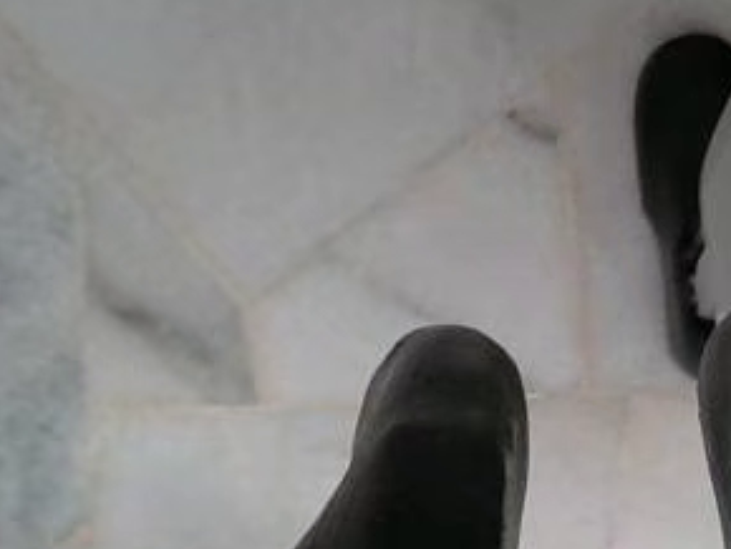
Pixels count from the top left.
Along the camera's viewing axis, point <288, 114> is 23.8 in out.
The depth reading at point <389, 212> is 23.6 in.
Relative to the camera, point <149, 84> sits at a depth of 24.2 in.
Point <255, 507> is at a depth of 25.3 in.
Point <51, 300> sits 25.4 in from the camera.
